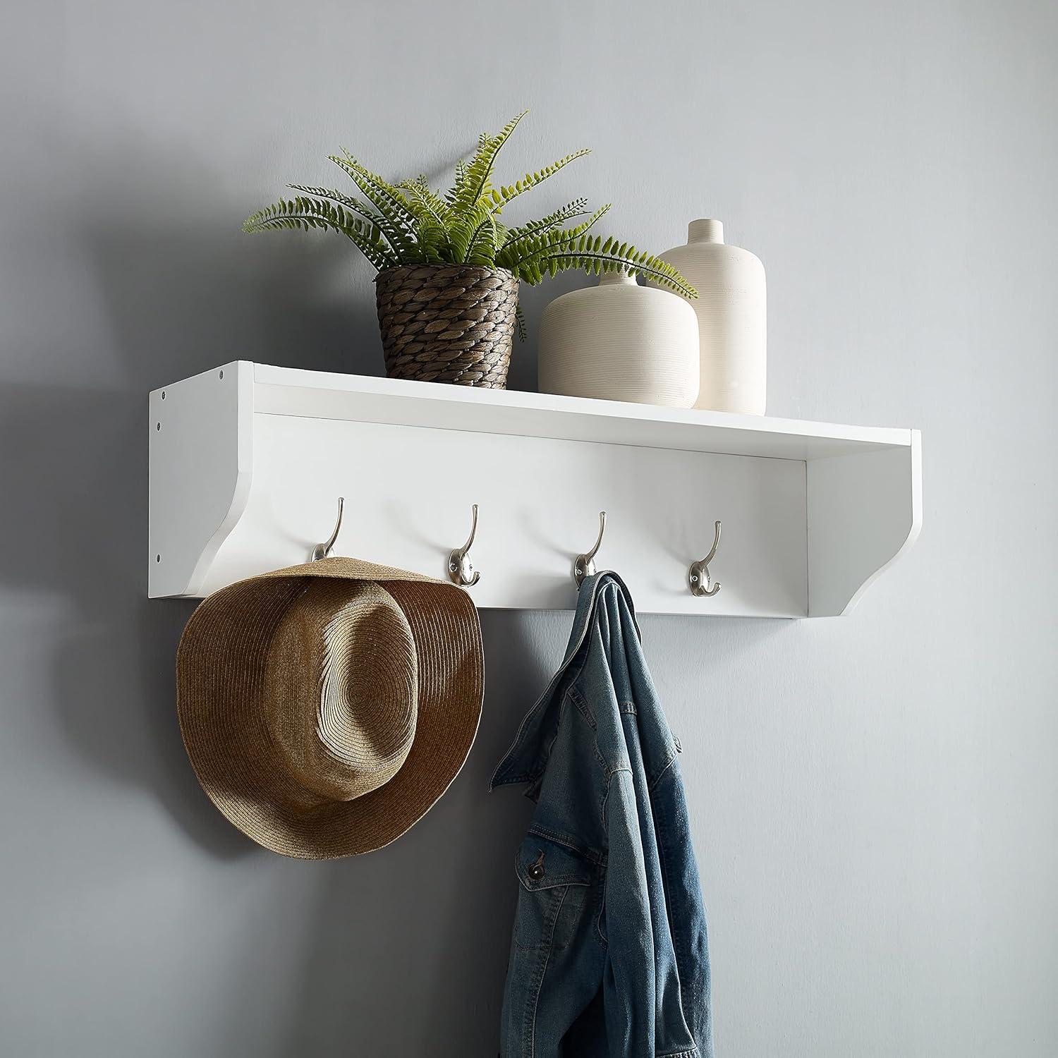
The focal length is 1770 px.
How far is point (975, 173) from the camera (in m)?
2.68
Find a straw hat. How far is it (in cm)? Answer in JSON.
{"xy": [329, 702], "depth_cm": 189.5}
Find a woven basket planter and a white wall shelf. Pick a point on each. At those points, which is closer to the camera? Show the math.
Woven basket planter: at (448, 323), depth ~ 196.3 cm
White wall shelf: at (524, 493), depth ~ 217.4 cm
Compare the depths: 196.3 < 217.4
Closer: woven basket planter
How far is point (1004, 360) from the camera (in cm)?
266.5
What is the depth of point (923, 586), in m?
2.56
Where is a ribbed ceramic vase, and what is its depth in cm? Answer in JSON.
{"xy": [726, 317], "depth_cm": 221.7}
